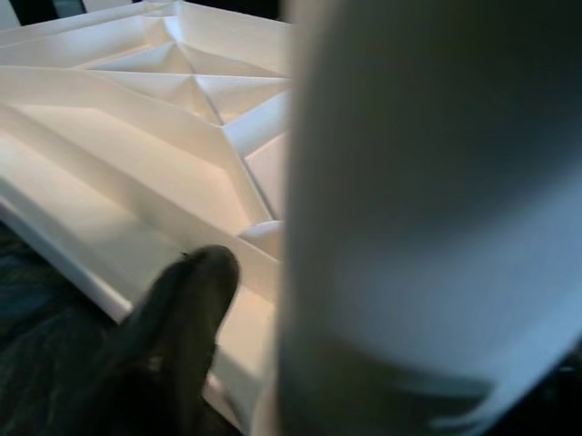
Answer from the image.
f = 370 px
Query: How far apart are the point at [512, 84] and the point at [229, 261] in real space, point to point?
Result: Around 3.9 inches.
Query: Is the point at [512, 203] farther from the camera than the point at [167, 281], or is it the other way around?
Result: The point at [512, 203].
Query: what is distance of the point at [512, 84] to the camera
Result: Around 4.4 inches.
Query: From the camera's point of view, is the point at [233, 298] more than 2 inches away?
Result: Yes.
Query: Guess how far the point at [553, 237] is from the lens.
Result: Around 4.3 inches.
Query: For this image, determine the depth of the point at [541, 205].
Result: Around 4.3 inches.
